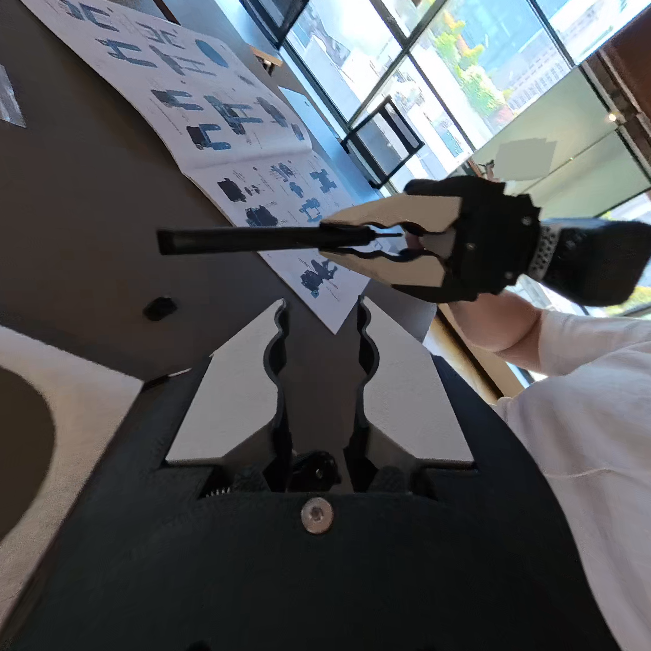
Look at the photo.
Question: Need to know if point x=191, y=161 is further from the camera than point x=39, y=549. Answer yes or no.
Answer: yes

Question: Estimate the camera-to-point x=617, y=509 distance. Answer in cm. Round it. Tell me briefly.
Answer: About 19 cm.

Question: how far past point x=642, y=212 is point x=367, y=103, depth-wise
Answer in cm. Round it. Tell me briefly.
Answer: About 65 cm further away.

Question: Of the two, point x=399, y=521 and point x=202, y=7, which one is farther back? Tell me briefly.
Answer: The more distant is point x=202, y=7.

